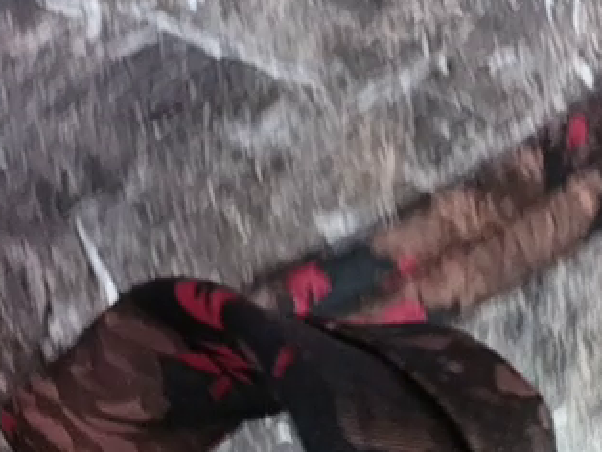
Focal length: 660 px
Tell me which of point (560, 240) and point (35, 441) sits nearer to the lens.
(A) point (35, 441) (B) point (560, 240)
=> (A)
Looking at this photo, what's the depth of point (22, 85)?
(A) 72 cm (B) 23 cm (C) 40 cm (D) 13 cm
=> (B)
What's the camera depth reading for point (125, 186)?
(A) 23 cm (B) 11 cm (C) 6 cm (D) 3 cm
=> (A)
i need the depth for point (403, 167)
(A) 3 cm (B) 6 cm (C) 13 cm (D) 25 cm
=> (D)
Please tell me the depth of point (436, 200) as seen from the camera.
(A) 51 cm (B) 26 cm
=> (B)
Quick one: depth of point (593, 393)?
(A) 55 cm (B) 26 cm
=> (B)
